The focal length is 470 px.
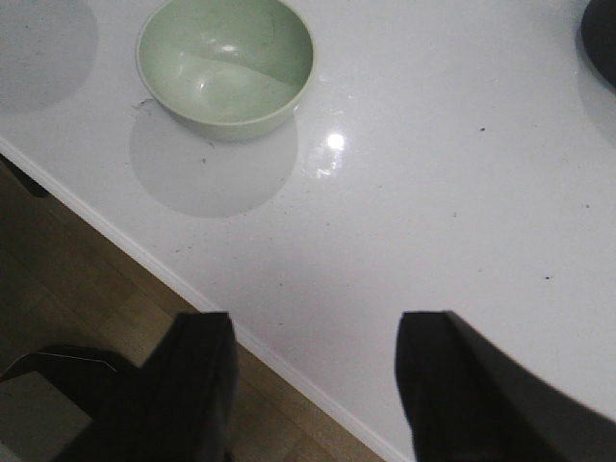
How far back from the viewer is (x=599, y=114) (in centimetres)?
44.2

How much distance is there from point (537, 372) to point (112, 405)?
1.115 ft

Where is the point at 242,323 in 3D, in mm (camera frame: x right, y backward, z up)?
(-45, -339, -74)

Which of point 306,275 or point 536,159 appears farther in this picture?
point 536,159

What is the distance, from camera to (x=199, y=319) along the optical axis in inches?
4.12

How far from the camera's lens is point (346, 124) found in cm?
41.2

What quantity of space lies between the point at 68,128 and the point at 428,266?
1.010ft

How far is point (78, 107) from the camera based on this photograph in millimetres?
395

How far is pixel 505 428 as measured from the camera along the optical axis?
7.5 centimetres

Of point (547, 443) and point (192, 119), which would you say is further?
point (192, 119)

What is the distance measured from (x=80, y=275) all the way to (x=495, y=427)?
113.7cm

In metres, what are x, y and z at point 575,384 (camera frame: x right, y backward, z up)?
(0.194, -0.343, -0.118)

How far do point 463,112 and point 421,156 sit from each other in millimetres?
65

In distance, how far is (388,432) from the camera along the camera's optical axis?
32.0 cm

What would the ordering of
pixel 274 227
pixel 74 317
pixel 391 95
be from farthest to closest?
pixel 74 317 → pixel 391 95 → pixel 274 227

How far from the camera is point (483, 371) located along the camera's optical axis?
0.085m

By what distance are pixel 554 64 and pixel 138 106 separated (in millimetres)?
389

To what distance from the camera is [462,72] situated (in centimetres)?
44.6

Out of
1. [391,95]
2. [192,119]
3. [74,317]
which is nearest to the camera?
[192,119]

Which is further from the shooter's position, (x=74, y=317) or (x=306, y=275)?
(x=74, y=317)

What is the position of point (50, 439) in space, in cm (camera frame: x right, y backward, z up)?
(-37.2, -69.8, -32.1)

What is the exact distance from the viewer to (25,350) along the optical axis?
100.6cm

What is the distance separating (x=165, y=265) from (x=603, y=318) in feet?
1.096
